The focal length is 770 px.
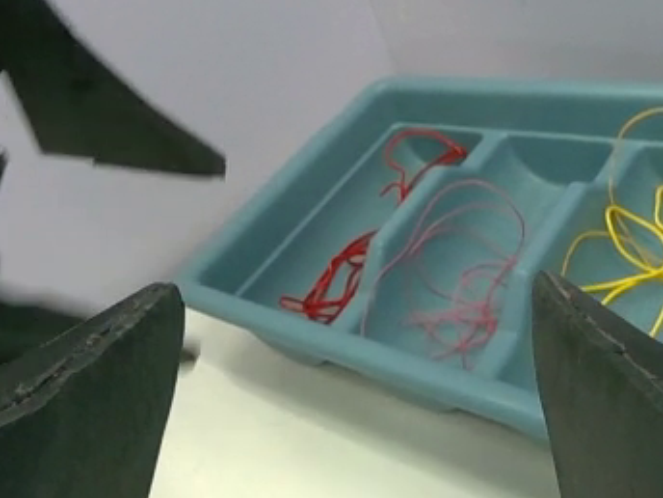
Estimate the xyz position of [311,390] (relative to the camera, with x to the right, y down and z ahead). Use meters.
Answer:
(-0.014, 0.106, 0.584)

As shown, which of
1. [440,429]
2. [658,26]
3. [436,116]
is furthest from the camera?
[436,116]

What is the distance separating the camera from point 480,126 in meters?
0.65

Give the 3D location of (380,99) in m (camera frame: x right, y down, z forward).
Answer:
(0.046, -0.139, 0.702)

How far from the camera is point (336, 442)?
21.10 inches

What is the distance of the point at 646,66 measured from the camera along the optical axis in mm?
595

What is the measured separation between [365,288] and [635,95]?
243 mm

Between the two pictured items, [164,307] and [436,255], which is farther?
[436,255]

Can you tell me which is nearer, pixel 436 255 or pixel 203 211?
pixel 436 255

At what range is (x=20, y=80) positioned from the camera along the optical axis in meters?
0.29

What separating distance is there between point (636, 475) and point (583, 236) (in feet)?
1.44

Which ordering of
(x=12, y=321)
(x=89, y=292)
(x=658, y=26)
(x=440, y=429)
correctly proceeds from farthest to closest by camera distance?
(x=89, y=292)
(x=658, y=26)
(x=440, y=429)
(x=12, y=321)

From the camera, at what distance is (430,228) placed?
0.58 m

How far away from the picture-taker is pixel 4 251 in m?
0.67

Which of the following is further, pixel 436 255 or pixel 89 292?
pixel 89 292

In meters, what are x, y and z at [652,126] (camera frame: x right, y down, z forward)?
(0.236, -0.090, 0.541)

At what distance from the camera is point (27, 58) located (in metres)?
0.28

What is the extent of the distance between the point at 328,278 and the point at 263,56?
255 mm

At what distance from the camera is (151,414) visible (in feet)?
0.43

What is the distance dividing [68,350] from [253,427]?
1.595 ft

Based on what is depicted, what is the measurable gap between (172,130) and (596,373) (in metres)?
0.24

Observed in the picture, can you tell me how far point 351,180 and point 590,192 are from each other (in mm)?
238

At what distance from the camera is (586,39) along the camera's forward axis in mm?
624
